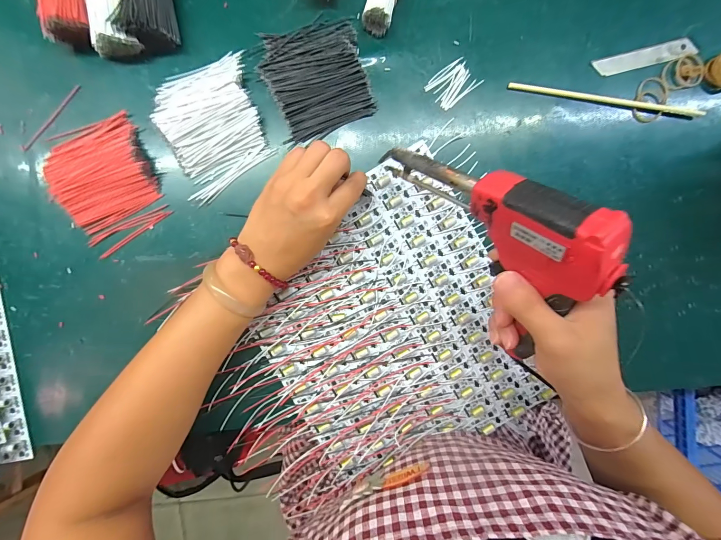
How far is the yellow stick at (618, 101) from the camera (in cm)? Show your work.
Endpoints: (507, 86), (704, 115)
Real size ≈ 19.6 cm
Size in the image = √((704 − 507)² + (115 − 86)²) = 199 px
Focal length ≈ 320 px
Distance from the camera = focal length × real size / size in the image = 320 × 19.6 / 199 = 31.5 cm
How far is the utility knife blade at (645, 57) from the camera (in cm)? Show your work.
Endpoints: (595, 70), (694, 45)
Real size ≈ 10.0 cm
Size in the image = √((694 − 595)² + (70 − 45)²) = 102 px
Distance from the camera = focal length × real size / size in the image = 320 × 10.0 / 102 = 31.4 cm
